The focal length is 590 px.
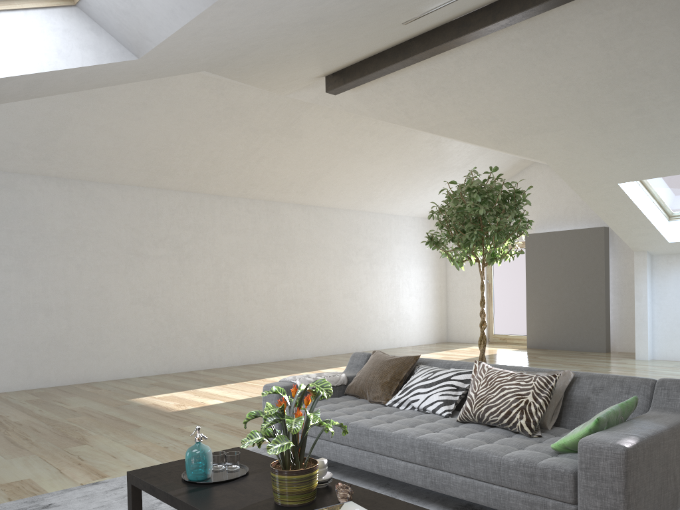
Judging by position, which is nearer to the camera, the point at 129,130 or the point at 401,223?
the point at 129,130

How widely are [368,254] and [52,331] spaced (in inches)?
231

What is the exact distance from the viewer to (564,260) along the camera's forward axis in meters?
10.8

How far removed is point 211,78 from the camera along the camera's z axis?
7.16 meters

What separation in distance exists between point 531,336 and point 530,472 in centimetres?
929

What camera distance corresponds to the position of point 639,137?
645 cm

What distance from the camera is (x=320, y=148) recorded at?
30.2 ft

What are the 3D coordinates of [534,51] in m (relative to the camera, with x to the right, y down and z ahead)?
(1.87, -1.95, 5.74)

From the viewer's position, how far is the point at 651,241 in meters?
8.62

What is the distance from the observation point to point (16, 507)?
10.8 feet

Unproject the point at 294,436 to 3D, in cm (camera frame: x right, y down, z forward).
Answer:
(-18, 71, 226)

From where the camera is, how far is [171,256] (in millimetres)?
9156

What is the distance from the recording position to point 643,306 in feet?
29.4

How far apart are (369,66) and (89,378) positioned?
5568mm

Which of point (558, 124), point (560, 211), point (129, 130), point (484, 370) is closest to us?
point (484, 370)

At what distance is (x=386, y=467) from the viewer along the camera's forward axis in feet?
10.2

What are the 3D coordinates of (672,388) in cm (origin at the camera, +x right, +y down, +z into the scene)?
(163, 65, 274)

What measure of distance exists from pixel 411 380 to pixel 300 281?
7.03 meters

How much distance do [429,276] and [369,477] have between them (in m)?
9.58

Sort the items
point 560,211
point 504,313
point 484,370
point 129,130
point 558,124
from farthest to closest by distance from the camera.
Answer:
point 504,313, point 560,211, point 129,130, point 558,124, point 484,370

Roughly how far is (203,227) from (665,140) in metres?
6.58

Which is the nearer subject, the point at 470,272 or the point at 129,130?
the point at 129,130

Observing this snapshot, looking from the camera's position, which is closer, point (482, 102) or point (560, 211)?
point (482, 102)
